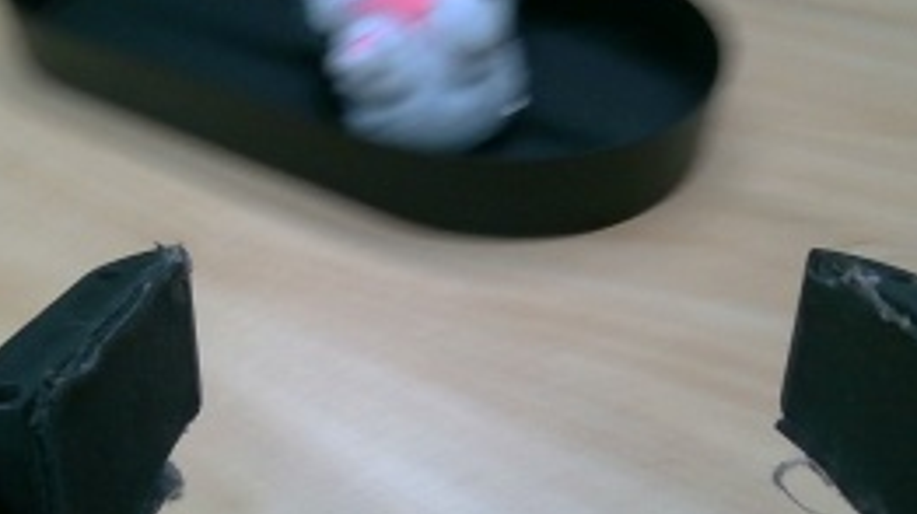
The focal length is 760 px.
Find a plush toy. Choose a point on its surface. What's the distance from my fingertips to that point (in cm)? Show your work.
Where the fingertips would meet: pixel (489, 306), depth ≈ 11.2 cm
Plush toy: pixel (407, 8), depth ≈ 23.2 cm
Ahead = object depth − fingertip depth = 23.2 − 11.2 = 12.0 cm
Right of the fingertips ≈ -1.5 cm
Down from the fingertips ≈ -8.4 cm
Total distance = √(ahead² + right² + down²) = √(12.0² + (-1.5)² + (-8.4)²) = 14.7 cm
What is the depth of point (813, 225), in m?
0.227
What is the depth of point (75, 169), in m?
0.250
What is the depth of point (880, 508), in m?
0.080
